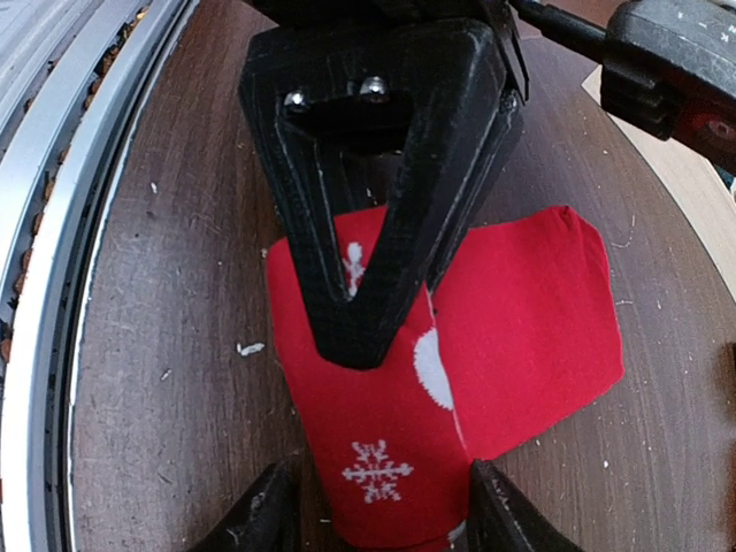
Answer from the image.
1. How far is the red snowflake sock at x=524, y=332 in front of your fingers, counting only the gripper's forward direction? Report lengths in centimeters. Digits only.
5.5
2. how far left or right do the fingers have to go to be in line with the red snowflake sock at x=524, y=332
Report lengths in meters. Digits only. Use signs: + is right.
0.055
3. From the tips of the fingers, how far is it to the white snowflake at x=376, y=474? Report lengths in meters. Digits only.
0.015
